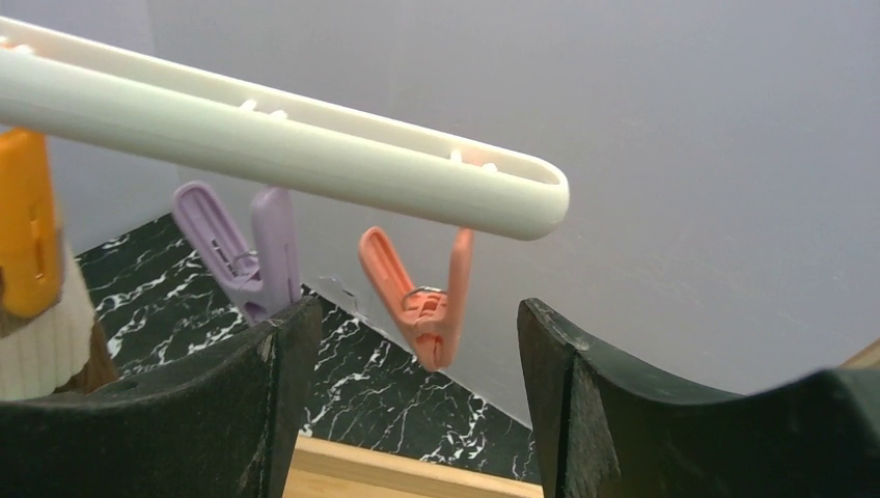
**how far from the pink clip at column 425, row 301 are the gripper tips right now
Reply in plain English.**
The pink clip at column 425, row 301 sits 0.2 in from the gripper's fingertips.

